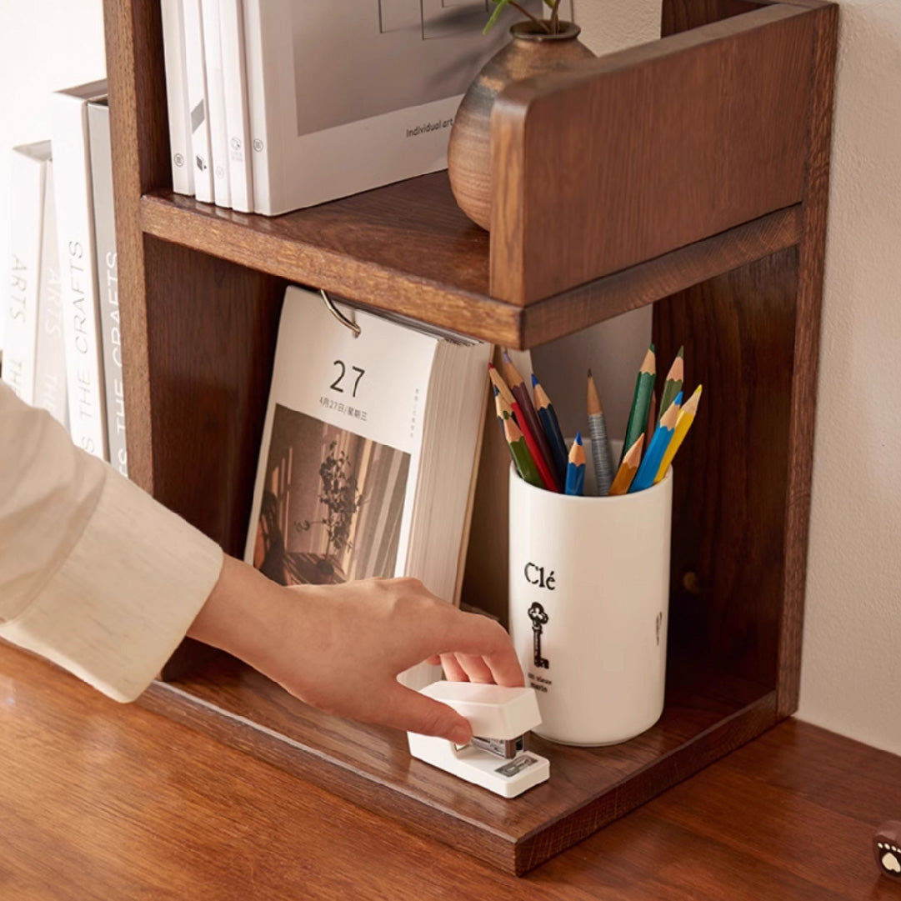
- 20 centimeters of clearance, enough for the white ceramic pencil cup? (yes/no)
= yes
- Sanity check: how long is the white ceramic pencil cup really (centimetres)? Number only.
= 12.8
